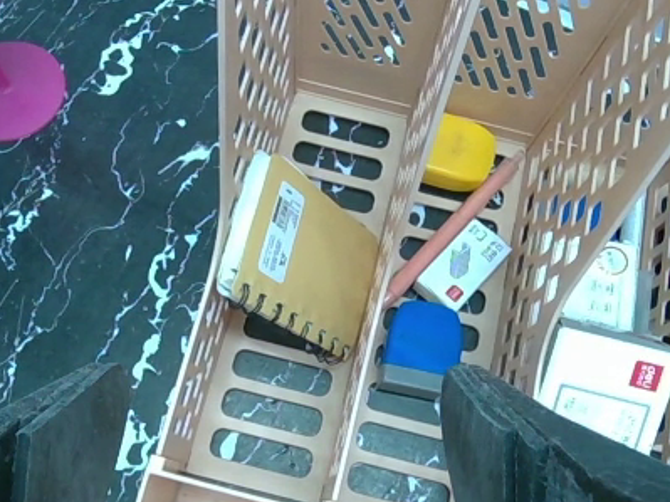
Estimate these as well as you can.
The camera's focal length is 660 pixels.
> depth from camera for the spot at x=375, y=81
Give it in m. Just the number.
0.421
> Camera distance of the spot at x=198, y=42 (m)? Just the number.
0.462
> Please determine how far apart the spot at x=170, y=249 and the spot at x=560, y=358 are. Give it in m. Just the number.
0.236
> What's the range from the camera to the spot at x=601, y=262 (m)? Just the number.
0.369
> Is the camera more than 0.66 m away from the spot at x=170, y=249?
No
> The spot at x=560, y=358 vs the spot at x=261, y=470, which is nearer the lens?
spot at x=560, y=358
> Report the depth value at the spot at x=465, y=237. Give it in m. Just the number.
0.401
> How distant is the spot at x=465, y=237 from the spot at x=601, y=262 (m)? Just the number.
0.077
